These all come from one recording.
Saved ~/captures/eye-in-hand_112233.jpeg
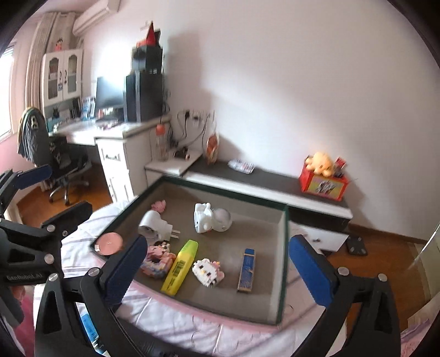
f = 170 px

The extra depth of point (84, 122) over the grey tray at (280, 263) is 109.6 centimeters.
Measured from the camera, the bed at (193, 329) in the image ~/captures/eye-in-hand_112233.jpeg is 16.3 centimeters away.
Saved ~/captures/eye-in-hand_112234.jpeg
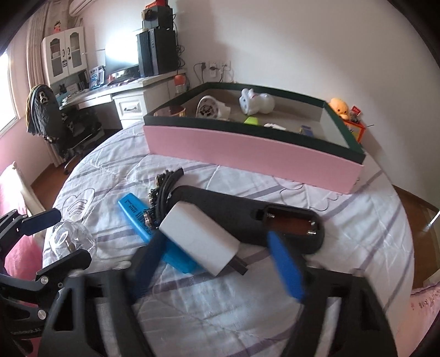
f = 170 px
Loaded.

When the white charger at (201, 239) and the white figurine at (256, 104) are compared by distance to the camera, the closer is the white charger.
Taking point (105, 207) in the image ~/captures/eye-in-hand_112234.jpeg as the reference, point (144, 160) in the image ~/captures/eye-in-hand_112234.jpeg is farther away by 6.1 centimeters.
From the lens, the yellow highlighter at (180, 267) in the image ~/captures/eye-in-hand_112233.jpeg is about 22.7 centimeters away.
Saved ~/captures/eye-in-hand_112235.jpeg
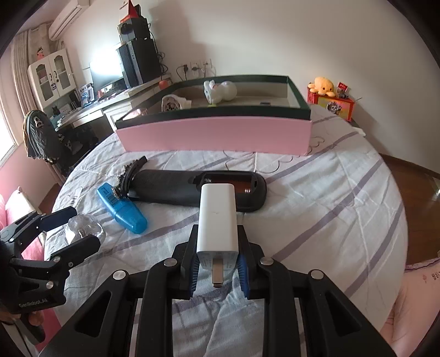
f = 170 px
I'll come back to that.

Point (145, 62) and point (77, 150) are 112.7 centimeters apart.
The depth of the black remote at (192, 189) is 15.2 centimeters.
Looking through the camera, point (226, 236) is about 8.7 centimeters away.
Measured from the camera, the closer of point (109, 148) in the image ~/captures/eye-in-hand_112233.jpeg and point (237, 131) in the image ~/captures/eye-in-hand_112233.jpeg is point (109, 148) in the image ~/captures/eye-in-hand_112233.jpeg.
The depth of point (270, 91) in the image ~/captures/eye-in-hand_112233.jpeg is 97.9 centimeters.
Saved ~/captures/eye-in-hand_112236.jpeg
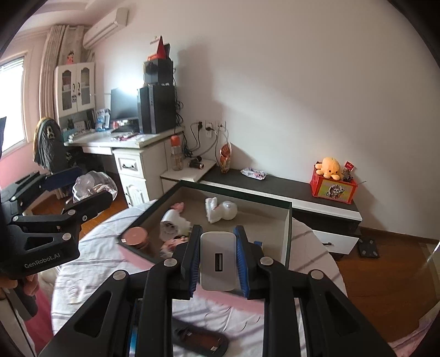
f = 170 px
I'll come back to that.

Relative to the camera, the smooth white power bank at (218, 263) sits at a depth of 9.1 centimeters.
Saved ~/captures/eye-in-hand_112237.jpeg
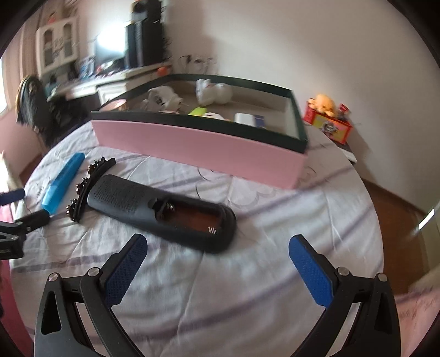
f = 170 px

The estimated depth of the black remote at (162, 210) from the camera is 13.0 centimeters.
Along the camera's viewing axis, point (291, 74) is 91.0 centimeters out.
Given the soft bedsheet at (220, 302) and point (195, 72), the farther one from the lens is point (195, 72).
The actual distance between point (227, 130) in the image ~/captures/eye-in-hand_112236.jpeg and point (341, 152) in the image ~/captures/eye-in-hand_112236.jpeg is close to 91.3 centimeters.
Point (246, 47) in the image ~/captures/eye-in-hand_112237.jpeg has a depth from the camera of 87.0 centimeters.
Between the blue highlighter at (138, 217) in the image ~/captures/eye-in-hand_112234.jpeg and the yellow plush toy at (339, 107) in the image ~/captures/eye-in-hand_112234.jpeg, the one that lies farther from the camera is the yellow plush toy.
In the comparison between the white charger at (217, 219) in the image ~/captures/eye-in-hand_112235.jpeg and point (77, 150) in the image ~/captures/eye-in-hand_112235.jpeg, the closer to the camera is the white charger at (217, 219) in the image ~/captures/eye-in-hand_112235.jpeg.
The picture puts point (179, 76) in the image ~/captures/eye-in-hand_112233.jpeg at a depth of 108.8 centimeters.
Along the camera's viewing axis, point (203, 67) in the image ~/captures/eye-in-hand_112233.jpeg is 100.9 centimeters out.
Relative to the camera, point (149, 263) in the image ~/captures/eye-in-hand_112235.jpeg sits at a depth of 11.7 centimeters.
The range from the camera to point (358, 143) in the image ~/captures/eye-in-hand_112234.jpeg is 14.6 centimeters.
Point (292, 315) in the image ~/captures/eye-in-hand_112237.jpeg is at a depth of 8.4 centimeters.
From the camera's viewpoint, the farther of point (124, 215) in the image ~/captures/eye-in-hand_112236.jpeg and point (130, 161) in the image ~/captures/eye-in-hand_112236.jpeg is point (130, 161) in the image ~/captures/eye-in-hand_112236.jpeg.
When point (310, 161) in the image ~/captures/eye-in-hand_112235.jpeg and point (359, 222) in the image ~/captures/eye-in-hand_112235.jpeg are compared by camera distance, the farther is point (310, 161) in the image ~/captures/eye-in-hand_112235.jpeg.
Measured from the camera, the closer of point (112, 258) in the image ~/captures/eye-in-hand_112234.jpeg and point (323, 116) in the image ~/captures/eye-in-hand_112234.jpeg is point (112, 258) in the image ~/captures/eye-in-hand_112234.jpeg.
